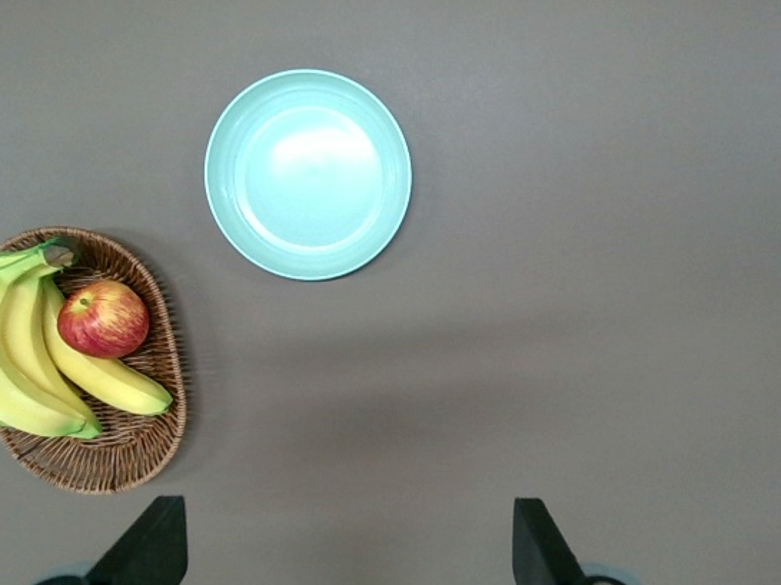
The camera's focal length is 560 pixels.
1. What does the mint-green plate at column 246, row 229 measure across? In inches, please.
7.8 inches
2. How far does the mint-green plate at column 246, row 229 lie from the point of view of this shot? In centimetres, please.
54.9 centimetres
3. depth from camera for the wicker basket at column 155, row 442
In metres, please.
0.580 metres
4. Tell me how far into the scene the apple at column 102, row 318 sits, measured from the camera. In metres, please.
0.508 metres
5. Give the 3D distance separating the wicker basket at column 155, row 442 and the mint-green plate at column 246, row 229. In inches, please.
9.7 inches
